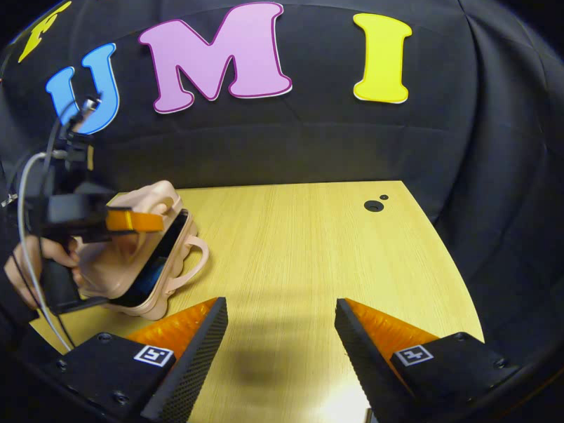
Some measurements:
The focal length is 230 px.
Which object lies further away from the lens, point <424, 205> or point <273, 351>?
point <424, 205>
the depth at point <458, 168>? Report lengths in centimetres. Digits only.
60.6
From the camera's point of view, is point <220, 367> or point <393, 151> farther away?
point <393, 151>
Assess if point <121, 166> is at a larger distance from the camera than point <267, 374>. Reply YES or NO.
YES
